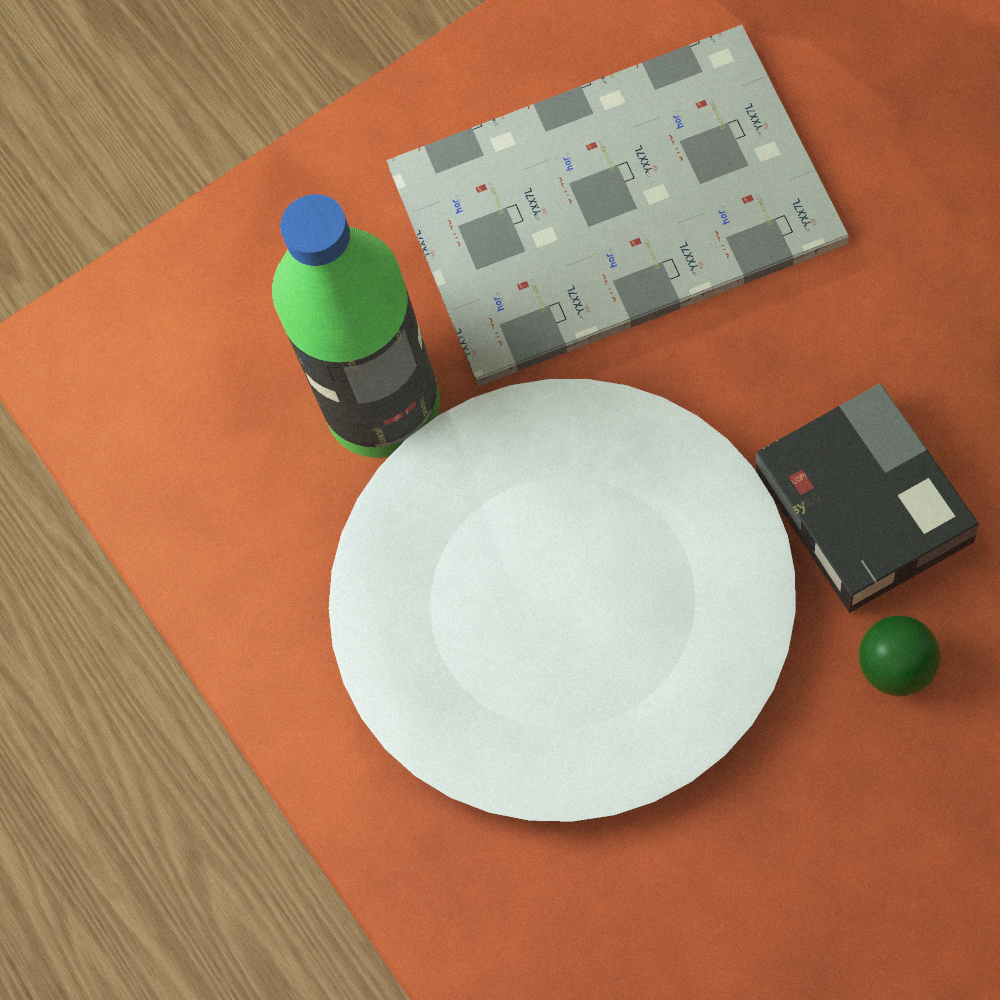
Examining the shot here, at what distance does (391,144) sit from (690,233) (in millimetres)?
182

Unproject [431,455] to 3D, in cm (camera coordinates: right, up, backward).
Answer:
(-3.6, 2.3, -113.4)

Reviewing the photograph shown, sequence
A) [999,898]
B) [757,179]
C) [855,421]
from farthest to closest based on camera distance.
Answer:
[757,179]
[855,421]
[999,898]

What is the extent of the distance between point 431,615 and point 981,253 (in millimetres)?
354

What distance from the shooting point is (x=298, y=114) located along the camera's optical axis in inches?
87.29

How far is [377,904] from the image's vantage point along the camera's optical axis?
3.490ft

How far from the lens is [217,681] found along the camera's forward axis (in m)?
1.115

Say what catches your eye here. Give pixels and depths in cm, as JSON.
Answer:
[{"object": "ball", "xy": [899, 655], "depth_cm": 104.2}, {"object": "box", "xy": [866, 497], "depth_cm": 108.5}]

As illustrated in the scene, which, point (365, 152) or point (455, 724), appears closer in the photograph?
point (455, 724)

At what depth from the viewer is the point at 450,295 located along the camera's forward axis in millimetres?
1173

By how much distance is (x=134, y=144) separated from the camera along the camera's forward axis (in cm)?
222.5

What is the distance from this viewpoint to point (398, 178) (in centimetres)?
120.4

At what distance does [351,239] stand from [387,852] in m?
0.305

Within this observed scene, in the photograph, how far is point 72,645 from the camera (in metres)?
2.028

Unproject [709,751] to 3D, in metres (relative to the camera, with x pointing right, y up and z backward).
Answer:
(0.103, -0.123, -1.057)

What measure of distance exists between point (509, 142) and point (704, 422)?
207 mm

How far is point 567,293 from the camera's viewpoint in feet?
3.826

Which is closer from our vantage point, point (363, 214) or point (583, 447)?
point (583, 447)
